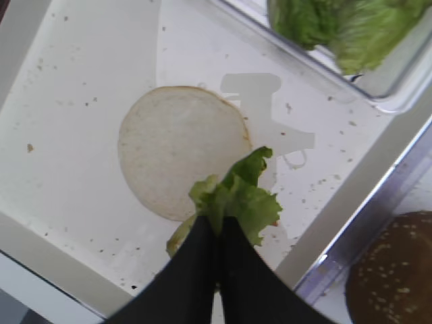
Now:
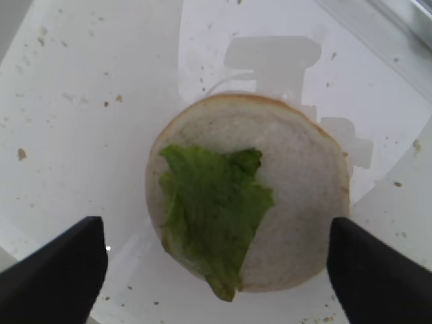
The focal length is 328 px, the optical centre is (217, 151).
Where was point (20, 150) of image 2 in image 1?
[29, 145]
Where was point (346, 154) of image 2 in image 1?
[246, 118]
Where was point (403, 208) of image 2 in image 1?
[288, 148]
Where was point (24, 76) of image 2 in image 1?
[29, 92]
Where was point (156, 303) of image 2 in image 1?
[135, 248]
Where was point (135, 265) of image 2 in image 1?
[117, 220]
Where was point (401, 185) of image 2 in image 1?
[283, 133]
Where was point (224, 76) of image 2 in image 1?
[162, 76]
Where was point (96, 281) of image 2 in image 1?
on the gripper
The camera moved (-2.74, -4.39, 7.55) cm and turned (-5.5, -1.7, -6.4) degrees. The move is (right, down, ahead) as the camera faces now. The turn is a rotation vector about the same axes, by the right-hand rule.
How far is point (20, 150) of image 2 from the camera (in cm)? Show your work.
Match in image 1: (29, 145)
Lens distortion: small
With the camera's turn undone = (29, 145) rotated by (5.5, 1.7, 6.4) degrees = (44, 93)
Shift in y = 93 - 150 = -57 px
Pixels from centre = 93 - 151 = -58 px
Depth = (focal length * move down - pixels from centre * move ahead) / shift = (328 * (-4.39) - (-58) * 7.55) / (-57) = (-1439.92 - (-437.9)) / (-57) = -1002.02 / (-57) = 17.6 cm
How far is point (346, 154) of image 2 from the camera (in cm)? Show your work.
Match in image 1: (246, 118)
Lens distortion: small
With the camera's turn undone = (246, 118) rotated by (5.5, 1.7, 6.4) degrees = (262, 90)
Shift in x = 262 - 346 = -84 px
Pixels from centre = 262 - 217 = 45 px
Depth = (focal length * move right - pixels from centre * move ahead) / shift = (328 * (-2.74) - 45 * 7.55) / (-84) = (-898.72 - 339.75) / (-84) = -1238.47 / (-84) = 14.7 cm
